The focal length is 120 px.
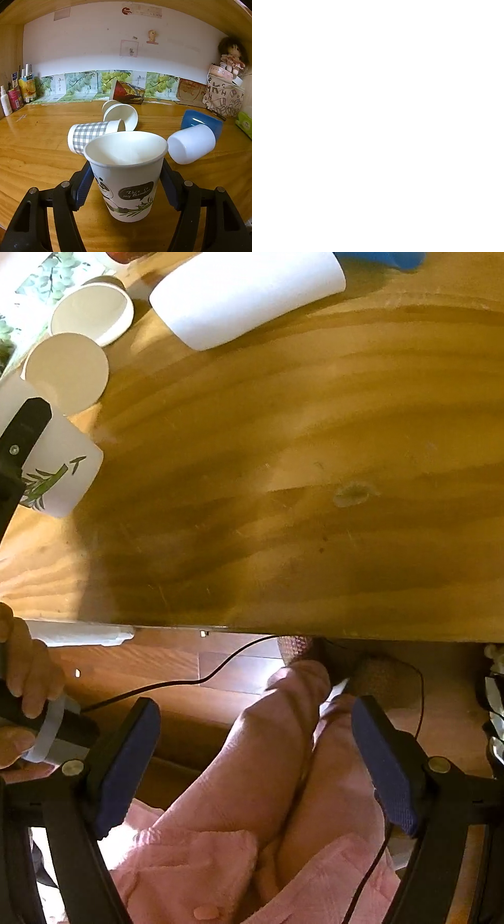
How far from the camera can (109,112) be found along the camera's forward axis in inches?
8.92

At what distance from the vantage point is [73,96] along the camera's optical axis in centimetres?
46.1

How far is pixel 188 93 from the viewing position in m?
0.513

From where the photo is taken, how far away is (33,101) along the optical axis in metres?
0.433

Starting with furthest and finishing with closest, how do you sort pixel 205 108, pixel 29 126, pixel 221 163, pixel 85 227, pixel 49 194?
pixel 205 108, pixel 29 126, pixel 221 163, pixel 85 227, pixel 49 194

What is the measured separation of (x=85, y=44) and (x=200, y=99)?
603 millimetres

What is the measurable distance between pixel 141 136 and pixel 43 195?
0.103 meters

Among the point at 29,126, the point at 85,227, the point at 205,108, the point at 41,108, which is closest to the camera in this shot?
the point at 85,227

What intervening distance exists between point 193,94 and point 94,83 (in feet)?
1.566

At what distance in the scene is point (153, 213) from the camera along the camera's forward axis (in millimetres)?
121

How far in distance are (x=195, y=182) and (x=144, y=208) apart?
123mm

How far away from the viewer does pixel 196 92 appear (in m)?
0.510

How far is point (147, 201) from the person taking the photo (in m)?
0.087

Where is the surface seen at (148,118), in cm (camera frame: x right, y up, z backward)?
(6.4, 2.2, -33.4)

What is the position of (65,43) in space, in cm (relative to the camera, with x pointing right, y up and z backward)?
(-26.3, 36.2, -37.4)

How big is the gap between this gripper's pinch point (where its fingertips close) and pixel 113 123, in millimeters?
61

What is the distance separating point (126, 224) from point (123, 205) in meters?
0.061

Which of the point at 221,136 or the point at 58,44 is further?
the point at 58,44

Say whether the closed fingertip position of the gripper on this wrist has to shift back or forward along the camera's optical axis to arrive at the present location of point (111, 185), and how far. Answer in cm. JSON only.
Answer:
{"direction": "back", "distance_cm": 5.4}

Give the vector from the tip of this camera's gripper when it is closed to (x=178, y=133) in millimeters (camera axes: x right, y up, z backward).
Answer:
(91, 27, -62)

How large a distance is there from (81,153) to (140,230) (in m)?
0.142

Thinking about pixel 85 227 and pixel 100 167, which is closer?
pixel 100 167

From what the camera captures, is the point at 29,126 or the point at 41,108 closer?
the point at 29,126

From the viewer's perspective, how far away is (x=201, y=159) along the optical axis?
0.660 feet

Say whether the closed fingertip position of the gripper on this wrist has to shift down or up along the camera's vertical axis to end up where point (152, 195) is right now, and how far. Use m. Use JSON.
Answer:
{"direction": "down", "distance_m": 0.021}

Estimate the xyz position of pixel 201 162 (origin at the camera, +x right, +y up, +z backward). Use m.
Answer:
(0.151, -0.072, -0.196)

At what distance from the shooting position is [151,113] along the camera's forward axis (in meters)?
0.359
